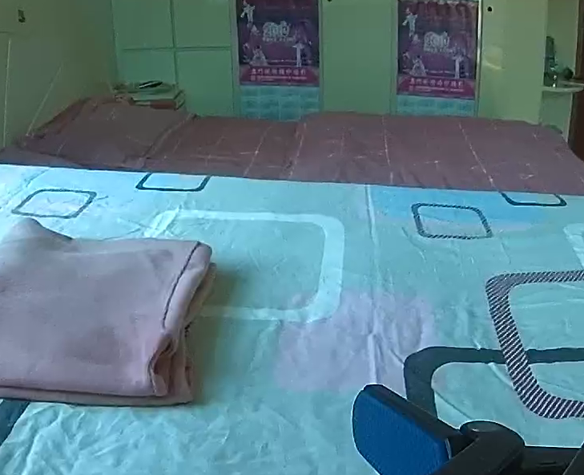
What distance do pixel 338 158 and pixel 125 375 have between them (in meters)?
1.33

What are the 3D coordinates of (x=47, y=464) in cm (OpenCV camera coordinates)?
(-17.0, 16.6, 38.3)

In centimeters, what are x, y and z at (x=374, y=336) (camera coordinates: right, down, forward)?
(8.0, 9.2, 56.1)

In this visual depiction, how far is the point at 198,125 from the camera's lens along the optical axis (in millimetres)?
2260

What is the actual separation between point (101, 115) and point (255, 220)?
1.63 metres

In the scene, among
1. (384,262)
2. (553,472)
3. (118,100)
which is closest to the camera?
(553,472)

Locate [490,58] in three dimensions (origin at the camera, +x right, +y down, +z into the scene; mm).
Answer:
(977, -830, 2664)

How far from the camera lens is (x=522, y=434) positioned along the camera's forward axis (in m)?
0.44

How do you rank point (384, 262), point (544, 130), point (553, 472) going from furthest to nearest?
1. point (544, 130)
2. point (384, 262)
3. point (553, 472)

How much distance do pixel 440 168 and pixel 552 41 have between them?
1771mm

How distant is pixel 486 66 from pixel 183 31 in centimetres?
146.4

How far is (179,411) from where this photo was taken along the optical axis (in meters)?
0.45

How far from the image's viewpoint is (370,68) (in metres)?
2.73

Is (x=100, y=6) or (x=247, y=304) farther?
(x=100, y=6)

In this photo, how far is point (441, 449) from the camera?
0.10 metres

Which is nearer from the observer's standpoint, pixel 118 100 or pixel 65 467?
pixel 65 467

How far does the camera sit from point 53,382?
44.3 cm

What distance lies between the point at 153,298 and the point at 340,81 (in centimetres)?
238.1

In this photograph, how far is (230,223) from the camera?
2.556 feet

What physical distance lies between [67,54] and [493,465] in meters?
2.44

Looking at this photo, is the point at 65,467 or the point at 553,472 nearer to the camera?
the point at 553,472

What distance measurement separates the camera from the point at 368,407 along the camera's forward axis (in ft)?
0.40

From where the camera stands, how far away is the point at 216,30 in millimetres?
2723
